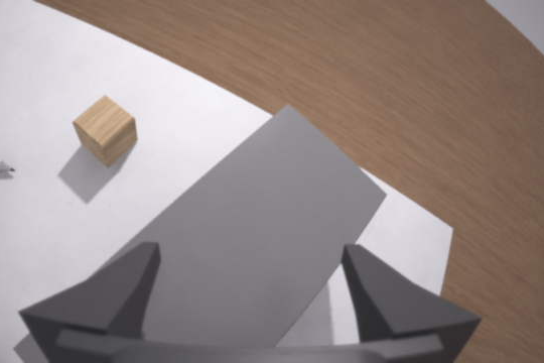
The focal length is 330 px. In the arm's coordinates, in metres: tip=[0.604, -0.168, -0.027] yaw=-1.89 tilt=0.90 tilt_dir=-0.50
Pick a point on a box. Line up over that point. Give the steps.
Box: pixel (251, 240)
Where the gripper would land if lowered straight down: (235, 267)
Gap right in the picture ≈ 0.007 m
Gap up in the picture ≈ 0.014 m
Picture right, in the arm's axes = (cos(yaw), sin(yaw)) = (cos(-1.89), sin(-1.89)) = (-0.314, -0.949)
Picture up, in the arm's axes = (-sin(yaw), cos(yaw)) = (0.949, -0.314)
Move = gap right × picture right + gap up × picture up = 0.007 × (-0.314, -0.949) + 0.014 × (0.949, -0.314) = (0.011, -0.011) m
Goal = tip + move = (0.604, -0.168) + (0.011, -0.011) = (0.615, -0.179) m
Distance to move = √(0.011² + (-0.011)²) = 0.016 m
Already lined up (within 0.02 m)? 0.016 < 0.02, so yes
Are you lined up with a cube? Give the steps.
Cube: pixel (106, 130)
Where the gripper would land if lowered straight down: (235, 267)
Gap right in the picture ≈ -0.089 m
Gap up in the picture ≈ 0.100 m
Picture right, in the arm's axes = (cos(yaw), sin(yaw)) = (cos(-1.89), sin(-1.89)) = (-0.314, -0.949)
Picture up, in the arm's axes = (-sin(yaw), cos(yaw)) = (0.949, -0.314)
Move = gap right × picture right + gap up × picture up = -0.089 × (-0.314, -0.949) + 0.100 × (0.949, -0.314) = (0.123, 0.053) m
Goal = tip + move = (0.604, -0.168) + (0.123, 0.053) = (0.727, -0.115) m
Distance to move = √(0.123² + 0.053²) = 0.134 m
Lined up (within 0.02 m)? 0.134 ≥ 0.02, so no
